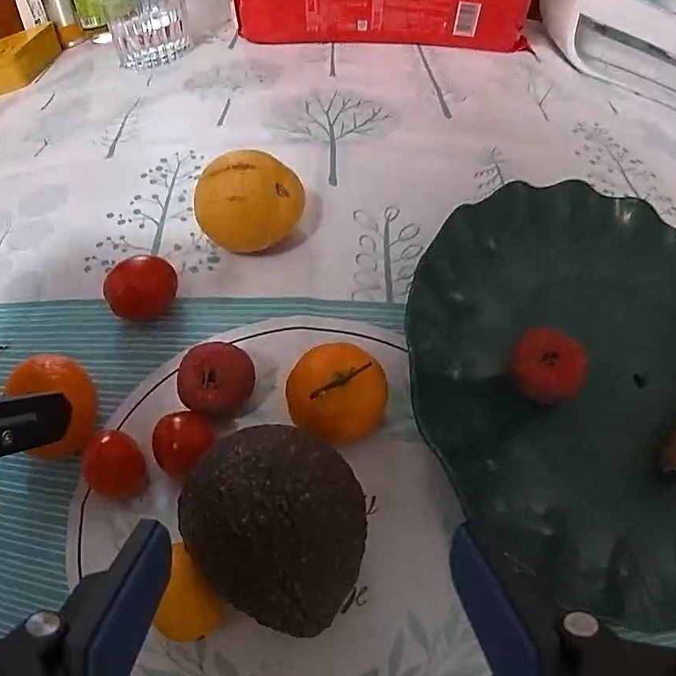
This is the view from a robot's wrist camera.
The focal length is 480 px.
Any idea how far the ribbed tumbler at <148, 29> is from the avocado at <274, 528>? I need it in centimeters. 46.3 cm
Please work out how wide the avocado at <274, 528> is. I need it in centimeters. 6.3 cm
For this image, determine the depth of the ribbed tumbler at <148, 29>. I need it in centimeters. 33.8 cm
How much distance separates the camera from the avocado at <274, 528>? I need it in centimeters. 13.5 cm
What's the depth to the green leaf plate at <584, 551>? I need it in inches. 6.3 in
